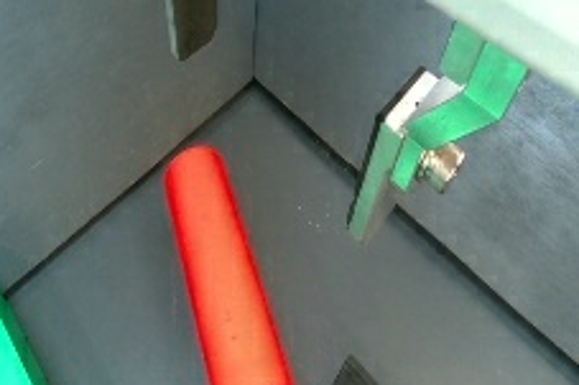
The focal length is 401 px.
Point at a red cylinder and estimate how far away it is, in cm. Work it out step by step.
Position in the image: (230, 289)
Edges: (189, 296), (258, 278)
Size in the image = sqrt((258 - 189)^2 + (296 - 278)^2) = 71 px
Real size: about 4.7 cm
Depth = focal length * real size / size in the image = 401 * 4.7 / 71 = 26.5 cm
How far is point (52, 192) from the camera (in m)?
0.314
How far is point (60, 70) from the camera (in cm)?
31.3
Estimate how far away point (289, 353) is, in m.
0.288
